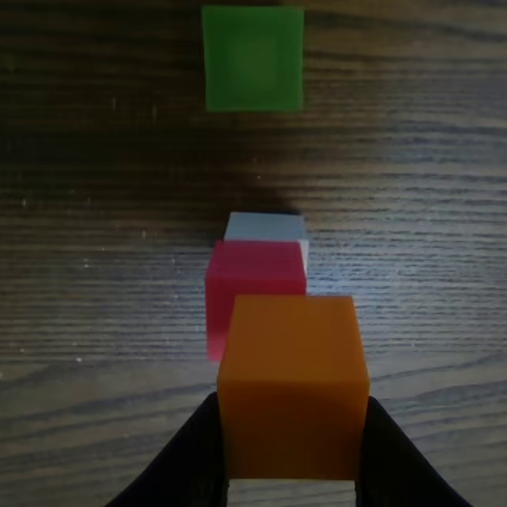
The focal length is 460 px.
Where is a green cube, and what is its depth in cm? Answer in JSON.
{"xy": [254, 58], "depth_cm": 11.8}
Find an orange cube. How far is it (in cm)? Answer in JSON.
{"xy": [292, 375], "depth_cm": 8.0}
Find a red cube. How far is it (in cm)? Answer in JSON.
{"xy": [255, 279], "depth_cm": 11.3}
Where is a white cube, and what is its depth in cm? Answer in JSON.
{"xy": [266, 227], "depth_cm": 15.0}
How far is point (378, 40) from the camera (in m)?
0.143
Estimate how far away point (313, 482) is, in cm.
21.0
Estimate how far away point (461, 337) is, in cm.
18.5
